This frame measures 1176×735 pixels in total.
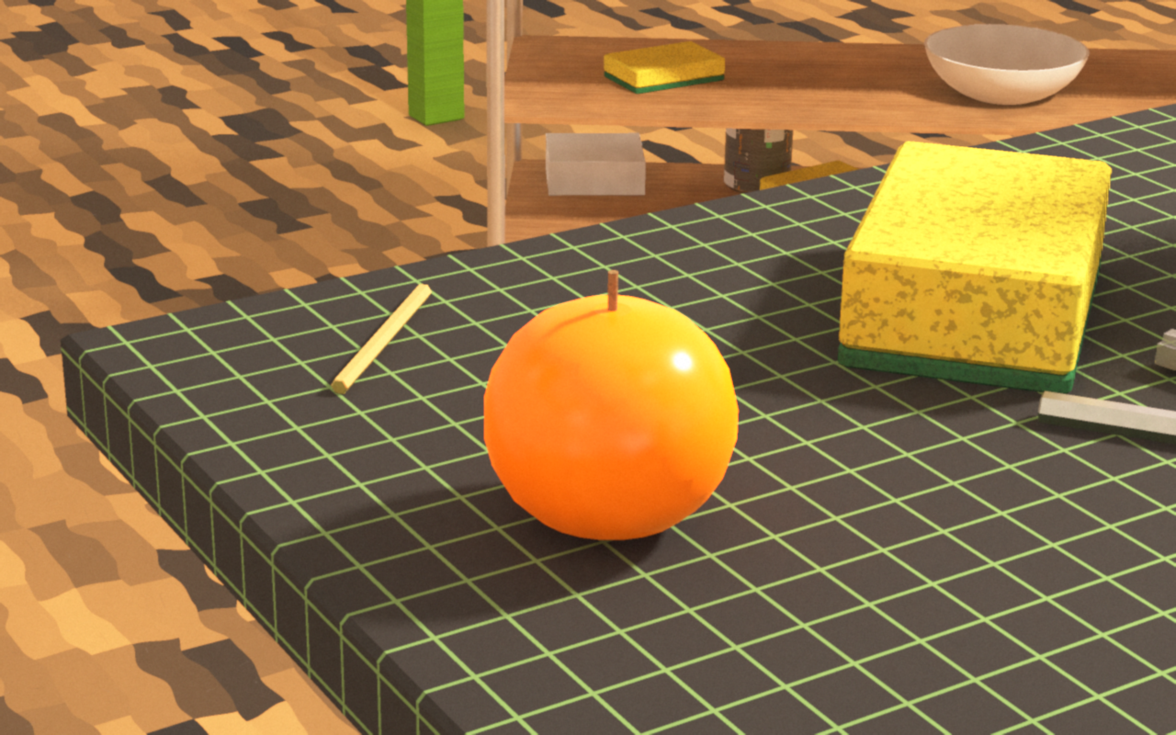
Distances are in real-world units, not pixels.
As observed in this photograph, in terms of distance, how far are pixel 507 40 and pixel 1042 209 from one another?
1898 mm

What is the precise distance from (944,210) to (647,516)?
0.617 feet

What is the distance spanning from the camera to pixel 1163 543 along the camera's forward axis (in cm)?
59.6

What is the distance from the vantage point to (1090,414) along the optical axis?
65.2 cm

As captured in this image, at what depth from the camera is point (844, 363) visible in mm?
692

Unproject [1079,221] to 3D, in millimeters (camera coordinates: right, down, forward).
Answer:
(149, -44, 703)

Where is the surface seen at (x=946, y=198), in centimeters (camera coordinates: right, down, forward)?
(11.2, -5.2, 71.9)

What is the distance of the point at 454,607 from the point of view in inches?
22.12

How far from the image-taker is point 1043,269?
66.7 centimetres

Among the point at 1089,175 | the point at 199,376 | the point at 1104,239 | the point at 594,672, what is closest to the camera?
the point at 594,672

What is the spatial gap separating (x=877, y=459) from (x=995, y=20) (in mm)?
3732

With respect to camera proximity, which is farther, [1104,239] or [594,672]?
[1104,239]

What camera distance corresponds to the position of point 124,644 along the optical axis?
2.23 m

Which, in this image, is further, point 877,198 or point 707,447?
point 877,198

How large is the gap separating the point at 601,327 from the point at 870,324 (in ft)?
0.46

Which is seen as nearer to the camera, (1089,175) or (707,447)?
(707,447)

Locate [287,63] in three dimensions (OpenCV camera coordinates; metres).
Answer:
(-0.514, -0.519, 3.949)

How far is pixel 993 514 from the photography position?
0.61 m

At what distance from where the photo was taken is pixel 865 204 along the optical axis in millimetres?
820

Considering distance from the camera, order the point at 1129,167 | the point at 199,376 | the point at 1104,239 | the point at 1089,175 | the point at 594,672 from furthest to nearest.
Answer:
the point at 1129,167, the point at 1104,239, the point at 1089,175, the point at 199,376, the point at 594,672

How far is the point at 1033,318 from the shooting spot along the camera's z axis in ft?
2.20

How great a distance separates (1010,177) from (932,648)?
0.23 meters

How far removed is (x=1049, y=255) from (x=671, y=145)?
2.93 metres
